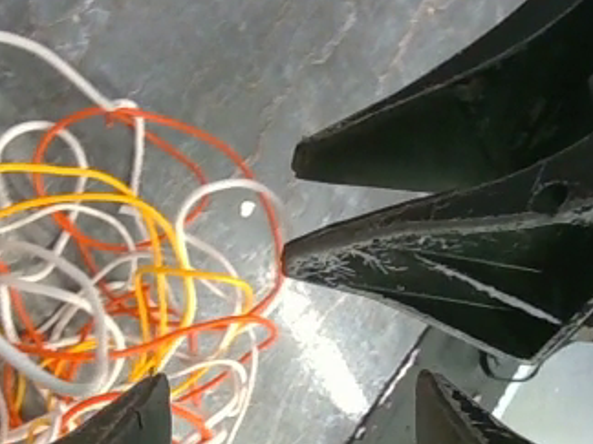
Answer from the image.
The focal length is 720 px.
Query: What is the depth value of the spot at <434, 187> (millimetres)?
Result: Approximately 237 mm.
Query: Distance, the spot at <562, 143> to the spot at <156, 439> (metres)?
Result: I'd say 0.148 m.
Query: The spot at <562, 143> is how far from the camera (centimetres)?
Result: The camera is 21.4 cm from the spot at <562, 143>.
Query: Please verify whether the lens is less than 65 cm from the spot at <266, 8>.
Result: yep
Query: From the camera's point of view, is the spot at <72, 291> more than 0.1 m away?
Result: yep
